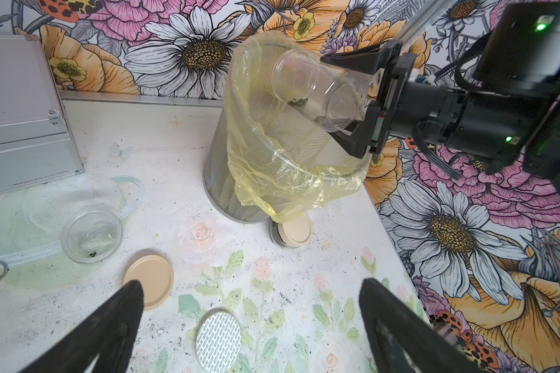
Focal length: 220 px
Question: Imagine sliding the silver-white dotted lid at (218, 343) to where the tan disc lid at (152, 269) is: how far left/right, up/down and forward/back does it go, by the camera's axes?
A: 12cm to the left, then 12cm up, then 1cm forward
B: 12cm to the right, then 12cm up, then 1cm forward
C: 12cm to the right, then 12cm down, then 1cm forward
D: 12cm to the left, then 12cm down, then 1cm forward
Answer: A

Question: Could you check if the tan disc lid at (152, 269) is to the left or right of the yellow plastic bag at (291, 168) in this image?
A: left
B: right
Answer: A

Question: In the picture, does the path from the tan disc lid at (152, 269) to the yellow plastic bag at (291, 168) go down or up?
A: up
B: down
Answer: A

Question: Tell me: is the silver-white dotted lid at (218, 343) closer to or farther from the camera than the yellow plastic bag at (291, 168)?
A: closer
B: farther
Answer: B

